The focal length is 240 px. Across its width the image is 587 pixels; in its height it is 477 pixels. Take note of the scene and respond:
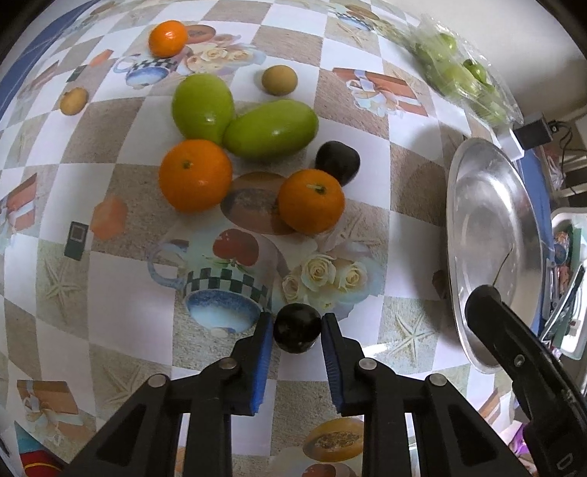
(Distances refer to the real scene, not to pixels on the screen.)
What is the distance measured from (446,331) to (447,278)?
46 millimetres

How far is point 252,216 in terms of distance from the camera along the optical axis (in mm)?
138

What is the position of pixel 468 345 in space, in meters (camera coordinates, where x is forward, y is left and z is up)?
(0.125, -0.131, -0.076)

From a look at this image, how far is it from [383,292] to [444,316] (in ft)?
0.23

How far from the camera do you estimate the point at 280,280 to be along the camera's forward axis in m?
0.14

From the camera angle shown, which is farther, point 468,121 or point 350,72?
point 468,121

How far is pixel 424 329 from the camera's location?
0.504 feet

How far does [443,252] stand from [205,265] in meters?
0.18

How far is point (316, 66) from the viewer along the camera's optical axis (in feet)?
0.55

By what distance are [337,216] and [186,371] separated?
5.03 inches

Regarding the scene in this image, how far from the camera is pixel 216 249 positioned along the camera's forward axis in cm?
13.0

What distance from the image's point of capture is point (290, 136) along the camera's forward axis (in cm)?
12.2

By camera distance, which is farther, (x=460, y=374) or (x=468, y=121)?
(x=468, y=121)

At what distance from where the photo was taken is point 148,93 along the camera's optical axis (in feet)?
0.44

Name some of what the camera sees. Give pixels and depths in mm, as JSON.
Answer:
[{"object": "steel bowl", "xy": [481, 201], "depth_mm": 190}, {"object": "bench", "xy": [118, 278], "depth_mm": 113}, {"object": "small dark fruit", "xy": [297, 328], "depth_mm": 109}]

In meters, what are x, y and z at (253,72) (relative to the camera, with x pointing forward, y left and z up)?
(0.154, 0.032, 0.135)

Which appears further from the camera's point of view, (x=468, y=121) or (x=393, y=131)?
(x=468, y=121)

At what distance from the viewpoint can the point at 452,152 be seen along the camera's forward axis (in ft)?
0.62
